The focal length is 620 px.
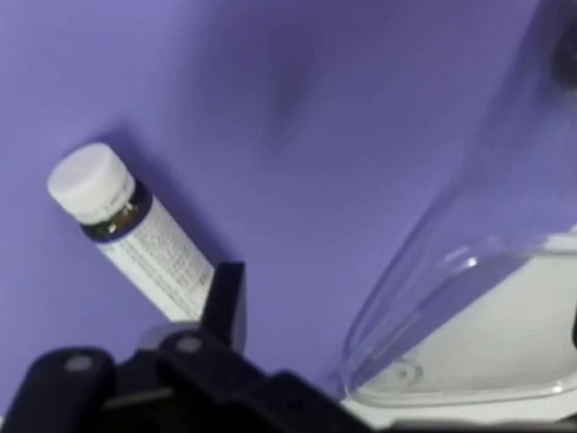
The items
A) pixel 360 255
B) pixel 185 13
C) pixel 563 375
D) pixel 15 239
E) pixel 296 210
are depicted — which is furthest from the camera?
pixel 563 375

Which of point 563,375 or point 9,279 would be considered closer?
point 9,279

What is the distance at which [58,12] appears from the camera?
0.17m

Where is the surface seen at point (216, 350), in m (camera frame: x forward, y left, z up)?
(0.115, 0.013, -0.025)

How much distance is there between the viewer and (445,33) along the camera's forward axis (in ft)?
0.67

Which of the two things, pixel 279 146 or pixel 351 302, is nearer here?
pixel 279 146

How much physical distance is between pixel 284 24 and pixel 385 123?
54mm

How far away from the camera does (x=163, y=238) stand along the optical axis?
0.20m

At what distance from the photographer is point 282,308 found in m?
0.26

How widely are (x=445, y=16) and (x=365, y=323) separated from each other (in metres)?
0.14

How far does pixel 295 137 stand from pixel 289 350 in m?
0.11

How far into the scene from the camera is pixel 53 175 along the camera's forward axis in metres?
0.19

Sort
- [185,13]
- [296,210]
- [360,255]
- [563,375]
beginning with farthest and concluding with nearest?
[563,375], [360,255], [296,210], [185,13]

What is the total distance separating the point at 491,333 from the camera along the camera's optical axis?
1.051 ft

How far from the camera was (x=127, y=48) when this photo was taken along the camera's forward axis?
17.7 centimetres

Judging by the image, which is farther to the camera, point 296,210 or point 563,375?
point 563,375

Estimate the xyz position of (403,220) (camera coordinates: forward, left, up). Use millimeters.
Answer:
(251, -47, -2)

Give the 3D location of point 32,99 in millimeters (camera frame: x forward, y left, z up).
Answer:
(179, 74, 34)

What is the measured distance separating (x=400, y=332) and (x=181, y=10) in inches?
7.38

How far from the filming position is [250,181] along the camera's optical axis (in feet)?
0.71

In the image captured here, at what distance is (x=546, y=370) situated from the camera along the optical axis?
0.36 meters

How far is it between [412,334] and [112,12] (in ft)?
0.67

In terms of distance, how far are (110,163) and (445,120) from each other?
0.390ft
